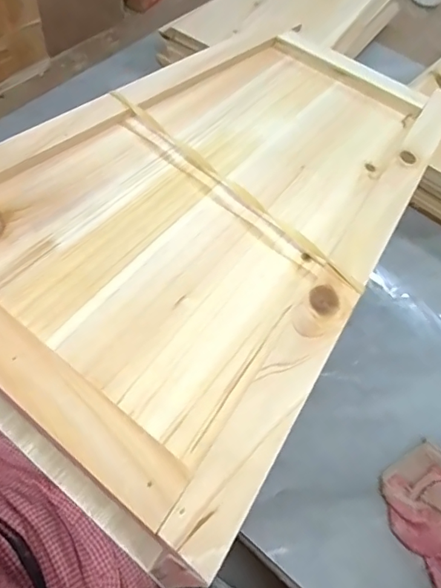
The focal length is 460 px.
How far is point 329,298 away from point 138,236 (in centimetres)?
12.2

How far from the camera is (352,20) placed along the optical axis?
2.356 feet

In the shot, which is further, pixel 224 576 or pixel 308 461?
pixel 224 576

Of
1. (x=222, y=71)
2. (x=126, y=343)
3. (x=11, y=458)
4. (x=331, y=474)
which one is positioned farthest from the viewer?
(x=11, y=458)

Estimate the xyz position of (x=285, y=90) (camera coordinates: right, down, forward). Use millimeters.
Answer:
(60, -189, 410)

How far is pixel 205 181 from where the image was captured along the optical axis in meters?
0.32

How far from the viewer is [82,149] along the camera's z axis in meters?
0.31

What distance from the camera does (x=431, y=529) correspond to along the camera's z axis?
0.42m

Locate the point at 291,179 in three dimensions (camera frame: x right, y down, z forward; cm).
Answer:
(5.3, -8.6, 33.7)

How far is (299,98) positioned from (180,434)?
0.32 metres

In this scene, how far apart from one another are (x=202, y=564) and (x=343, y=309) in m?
0.15

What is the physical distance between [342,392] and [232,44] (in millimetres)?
369

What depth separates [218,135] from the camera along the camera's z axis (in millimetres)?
350

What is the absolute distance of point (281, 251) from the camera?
29.6 centimetres

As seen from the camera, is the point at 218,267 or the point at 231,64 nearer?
the point at 218,267

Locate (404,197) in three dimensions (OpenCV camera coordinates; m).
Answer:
(0.134, -0.072, 0.335)

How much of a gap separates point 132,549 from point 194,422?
226 millimetres

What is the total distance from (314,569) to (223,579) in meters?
0.34

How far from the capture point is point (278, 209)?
317 mm

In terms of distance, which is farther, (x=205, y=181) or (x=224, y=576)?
(x=224, y=576)

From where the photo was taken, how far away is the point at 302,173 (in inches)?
13.53

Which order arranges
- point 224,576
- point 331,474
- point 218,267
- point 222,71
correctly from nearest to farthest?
point 218,267, point 222,71, point 331,474, point 224,576

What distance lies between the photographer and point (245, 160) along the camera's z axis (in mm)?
341
